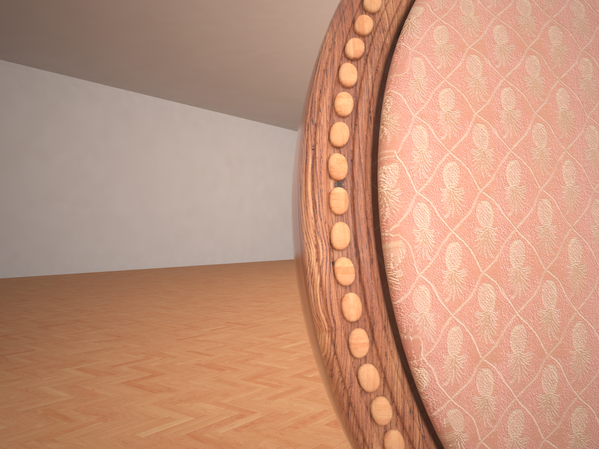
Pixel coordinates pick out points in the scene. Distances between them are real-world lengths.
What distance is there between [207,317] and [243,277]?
14.4ft

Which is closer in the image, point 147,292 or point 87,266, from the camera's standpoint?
point 147,292

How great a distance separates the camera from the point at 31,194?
9898mm

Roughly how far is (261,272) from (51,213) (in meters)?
4.29

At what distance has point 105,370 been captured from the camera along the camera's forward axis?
2819 millimetres

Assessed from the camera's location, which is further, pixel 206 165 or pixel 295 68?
pixel 206 165

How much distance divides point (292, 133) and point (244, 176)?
104 inches

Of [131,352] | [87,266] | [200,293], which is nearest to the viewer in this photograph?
[131,352]

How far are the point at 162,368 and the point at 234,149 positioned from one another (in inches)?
460

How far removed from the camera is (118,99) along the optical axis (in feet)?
37.3

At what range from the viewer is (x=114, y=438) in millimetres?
1873

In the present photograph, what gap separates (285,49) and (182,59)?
6.46 ft

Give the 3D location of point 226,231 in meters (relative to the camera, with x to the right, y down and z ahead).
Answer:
(-1.95, 0.01, 13.86)

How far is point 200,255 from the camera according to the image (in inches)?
517

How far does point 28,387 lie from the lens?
251 centimetres

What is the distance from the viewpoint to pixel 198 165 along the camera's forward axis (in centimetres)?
1311

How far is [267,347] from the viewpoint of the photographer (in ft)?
11.1

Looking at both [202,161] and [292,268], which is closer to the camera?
[292,268]

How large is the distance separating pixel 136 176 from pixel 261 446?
35.2ft

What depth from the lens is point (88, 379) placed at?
2649 millimetres

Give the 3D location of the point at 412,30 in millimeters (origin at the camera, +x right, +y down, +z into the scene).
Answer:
(49, -86, 224)

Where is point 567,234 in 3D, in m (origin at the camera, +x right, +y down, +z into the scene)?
(0.11, 0.00, 0.21)

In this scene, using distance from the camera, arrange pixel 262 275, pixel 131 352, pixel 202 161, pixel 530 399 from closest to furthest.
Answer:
1. pixel 530 399
2. pixel 131 352
3. pixel 262 275
4. pixel 202 161
